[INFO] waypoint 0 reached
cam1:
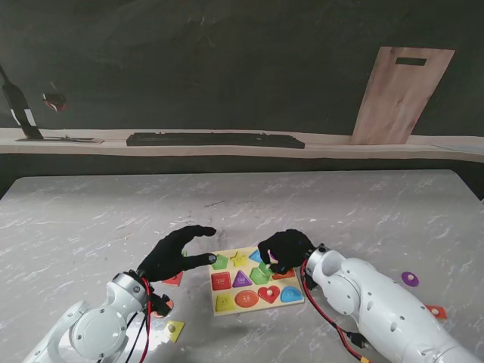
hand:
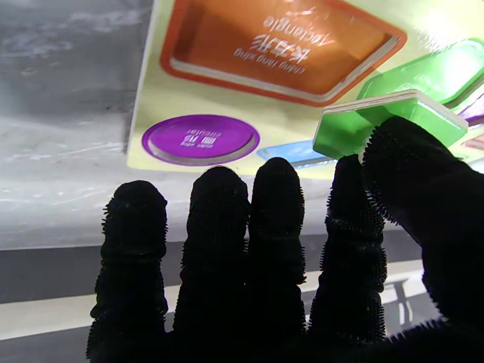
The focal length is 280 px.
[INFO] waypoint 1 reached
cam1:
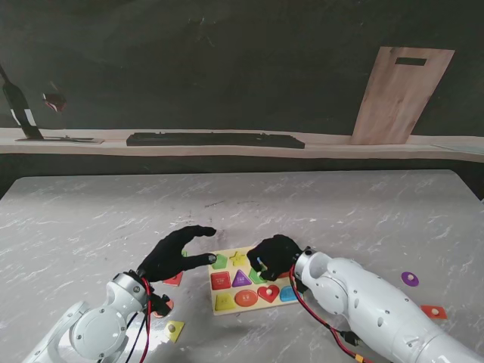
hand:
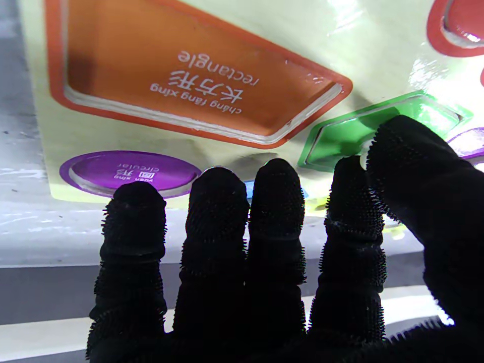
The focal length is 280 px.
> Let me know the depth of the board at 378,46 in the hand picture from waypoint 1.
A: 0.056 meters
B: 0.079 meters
A
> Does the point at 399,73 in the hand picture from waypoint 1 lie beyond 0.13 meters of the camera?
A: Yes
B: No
B
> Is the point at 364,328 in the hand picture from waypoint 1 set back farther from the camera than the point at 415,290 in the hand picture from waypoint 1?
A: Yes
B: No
B
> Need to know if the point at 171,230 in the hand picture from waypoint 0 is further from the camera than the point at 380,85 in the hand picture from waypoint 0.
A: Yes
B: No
A
